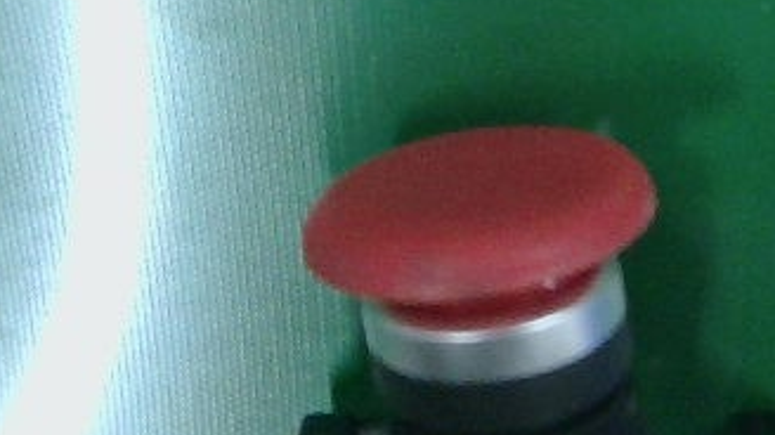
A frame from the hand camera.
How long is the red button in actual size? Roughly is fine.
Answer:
39 mm
